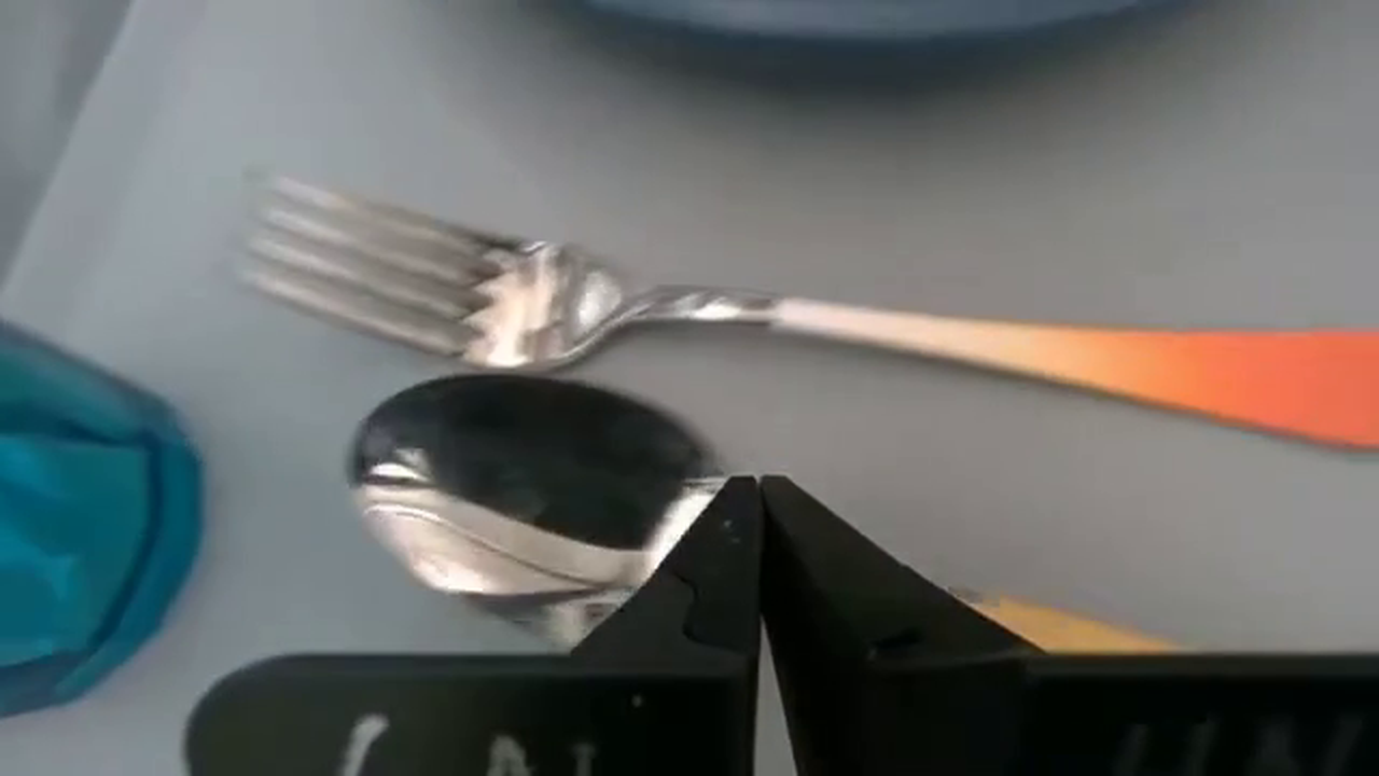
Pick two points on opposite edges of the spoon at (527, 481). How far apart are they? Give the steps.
True size ~ 3.8 cm
Edges: (475, 597), (573, 382)
Apparent size = sqrt((573 - 475)**2 + (597 - 382)**2) = 236 px
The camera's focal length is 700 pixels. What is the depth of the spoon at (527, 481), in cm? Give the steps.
Depth = focal length * true size / apparent size = 700 * 3.8 / 236 = 11.3 cm
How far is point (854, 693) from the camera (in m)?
0.061
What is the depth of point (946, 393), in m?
0.119
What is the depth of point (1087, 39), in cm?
13.6
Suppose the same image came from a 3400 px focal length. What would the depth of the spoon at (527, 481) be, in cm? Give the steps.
Depth = focal length * true size / apparent size = 3400 * 3.8 / 236 = 54.7 cm
